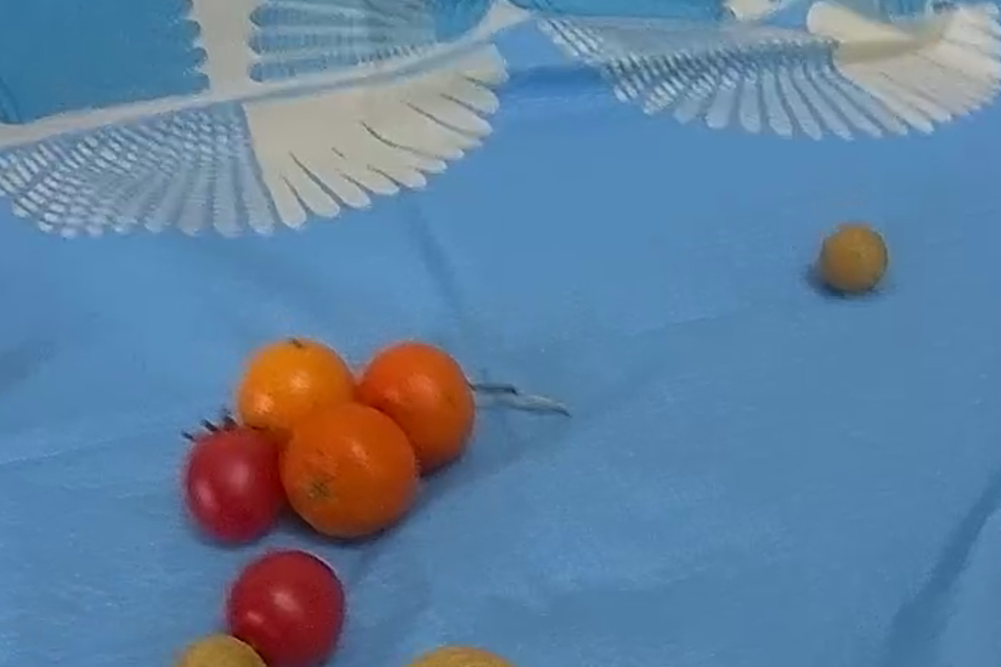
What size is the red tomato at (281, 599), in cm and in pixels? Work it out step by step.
Actual span ≈ 2.9 cm
Opposite edges: (247, 567), (332, 649)
Apparent span = √((332 - 247)² + (649 - 567)²) = 118 px
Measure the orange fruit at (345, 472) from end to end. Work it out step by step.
Actual span ≈ 3.6 cm
Opposite edges: (290, 500), (409, 440)
Apparent span = √((409 - 290)² + (500 - 440)²) = 133 px
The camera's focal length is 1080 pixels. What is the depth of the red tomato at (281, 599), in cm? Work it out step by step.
Distance = focal length · actual span / apparent span = 1080 · 2.9 / 118 = 26.5 cm
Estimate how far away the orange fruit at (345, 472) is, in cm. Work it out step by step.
Distance = focal length · actual span / apparent span = 1080 · 3.6 / 133 = 29.2 cm
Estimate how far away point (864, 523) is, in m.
0.28
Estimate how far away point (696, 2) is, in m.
0.54
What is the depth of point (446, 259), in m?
0.40
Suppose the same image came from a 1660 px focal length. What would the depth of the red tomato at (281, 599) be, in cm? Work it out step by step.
Distance = focal length · actual span / apparent span = 1660 · 2.9 / 118 = 40.8 cm
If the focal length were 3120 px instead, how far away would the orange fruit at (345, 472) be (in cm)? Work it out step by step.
Distance = focal length · actual span / apparent span = 3120 · 3.6 / 133 = 84.5 cm
